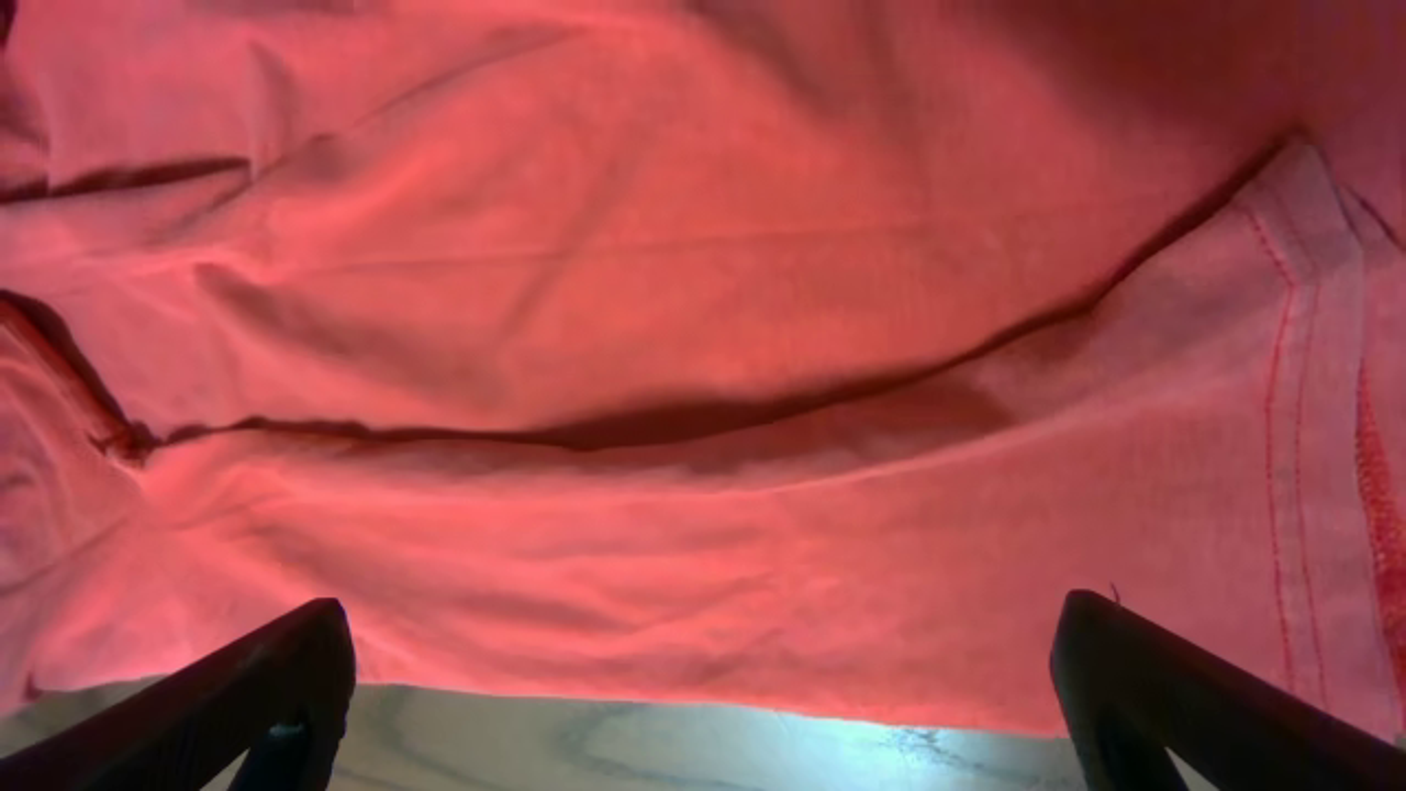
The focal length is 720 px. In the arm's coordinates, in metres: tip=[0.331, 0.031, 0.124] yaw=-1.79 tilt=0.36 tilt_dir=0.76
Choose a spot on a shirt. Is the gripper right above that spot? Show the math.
Shirt: pixel (657, 286)
Where the gripper would land: (826, 414)
Offset right in the picture ≈ -0.056 m
Offset up in the picture ≈ 0.037 m
Picture right, in the arm's axes = (cos(yaw), sin(yaw)) = (cos(-1.79), sin(-1.79)) = (-0.217, -0.976)
Picture up, in the arm's axes = (-sin(yaw), cos(yaw)) = (0.976, -0.217)
Move = offset right * picture right + offset up * picture up = -0.056 * (-0.217, -0.976) + 0.037 * (0.976, -0.217) = (0.048, 0.047) m
Target = tip + move = (0.331, 0.031) + (0.048, 0.047) = (0.379, 0.078) m
Length of the move = sqrt(0.048^2 + 0.047^2) = 0.067 m
Lined up (within 0.02 m)? 0.067 >= 0.02, so no
